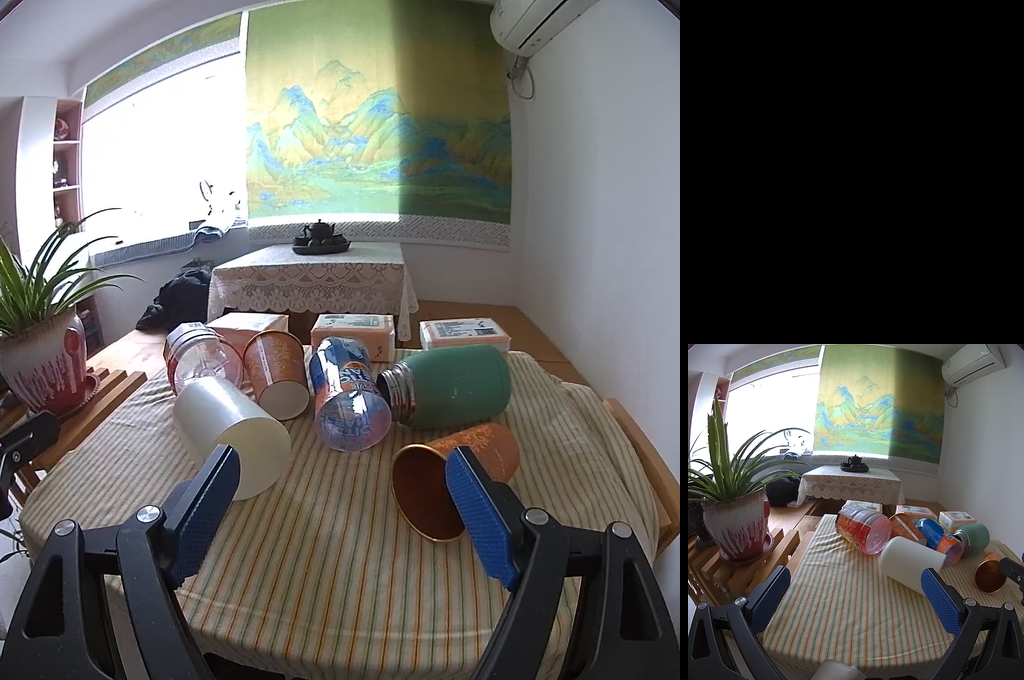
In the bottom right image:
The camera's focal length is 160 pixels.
Which is at a greater distance from the camera, the point at (x=919, y=496) or the white cup at (x=909, y=561)? Answer in JSON.
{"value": "point at (x=919, y=496)"}
So how far away from us is the point at (x=874, y=411) in this picture (metres)? Answer in JSON.
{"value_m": 1.45}
Find the distance between the point at (x=915, y=467) and the camera. Give it in metres. Answer in JSON.
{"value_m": 1.67}
